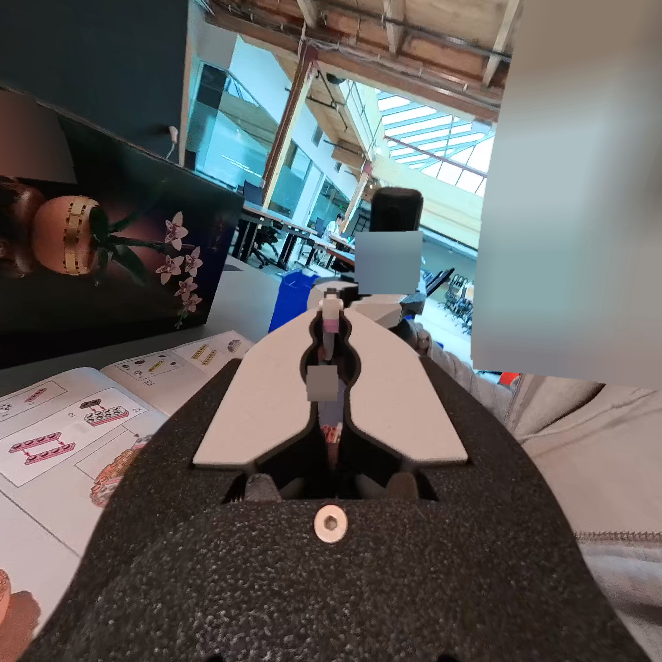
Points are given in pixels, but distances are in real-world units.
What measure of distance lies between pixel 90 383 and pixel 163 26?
0.424 meters

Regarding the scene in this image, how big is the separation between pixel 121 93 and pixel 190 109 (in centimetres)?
569.2

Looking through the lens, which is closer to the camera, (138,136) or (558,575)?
(558,575)

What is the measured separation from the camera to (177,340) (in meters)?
0.351

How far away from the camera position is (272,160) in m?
4.307

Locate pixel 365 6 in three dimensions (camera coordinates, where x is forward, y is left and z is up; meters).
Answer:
(3.263, -0.407, 3.818)

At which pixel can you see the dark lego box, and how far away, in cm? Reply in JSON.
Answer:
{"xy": [107, 251], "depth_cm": 23.9}

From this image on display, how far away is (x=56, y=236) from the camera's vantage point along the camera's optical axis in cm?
20.3

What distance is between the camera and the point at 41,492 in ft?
0.514

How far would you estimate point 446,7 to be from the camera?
9.710 ft

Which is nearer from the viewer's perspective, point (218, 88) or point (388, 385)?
point (388, 385)

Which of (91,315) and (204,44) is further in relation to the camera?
(204,44)

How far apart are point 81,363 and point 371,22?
5.019 metres

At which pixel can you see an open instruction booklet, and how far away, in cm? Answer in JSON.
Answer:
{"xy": [89, 411], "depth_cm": 20.6}

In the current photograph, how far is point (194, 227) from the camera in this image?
0.307 m

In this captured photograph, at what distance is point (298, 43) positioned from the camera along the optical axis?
12.606ft

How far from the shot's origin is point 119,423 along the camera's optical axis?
207mm

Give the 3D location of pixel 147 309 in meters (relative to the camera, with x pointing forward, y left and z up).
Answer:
(0.306, 0.202, 0.024)

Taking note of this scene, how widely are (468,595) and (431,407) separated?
0.040 metres
